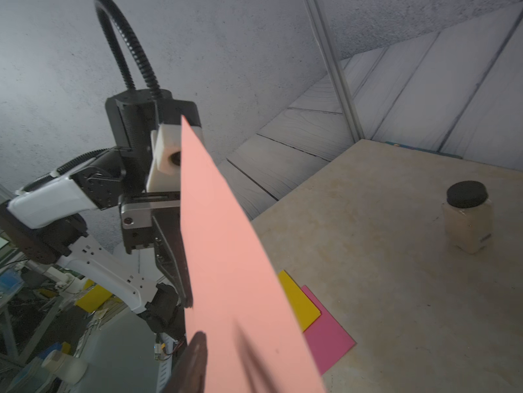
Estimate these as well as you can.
the spice jar @ (467, 208) size along longest axis ... 112 millimetres
closest between the pink sheet @ (329, 341) and the spice jar @ (467, 208) ... the spice jar
Euclidean the spice jar @ (467, 208)–the pink sheet @ (329, 341) ... 279 millimetres
